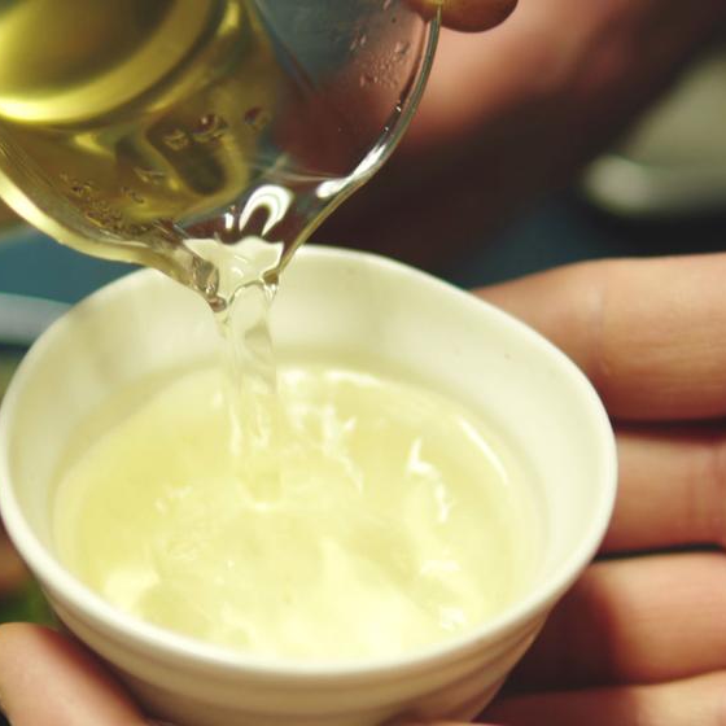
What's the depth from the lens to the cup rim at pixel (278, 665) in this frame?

That's 22.0 centimeters.

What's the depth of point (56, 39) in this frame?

That's 25.8 centimeters.

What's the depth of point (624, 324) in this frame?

That's 29.7 centimeters.

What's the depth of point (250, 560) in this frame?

That's 25.7 centimeters.

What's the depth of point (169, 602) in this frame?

That's 25.1 centimeters.

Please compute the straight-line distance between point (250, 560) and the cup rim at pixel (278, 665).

Somewhere around 3.8 centimeters.

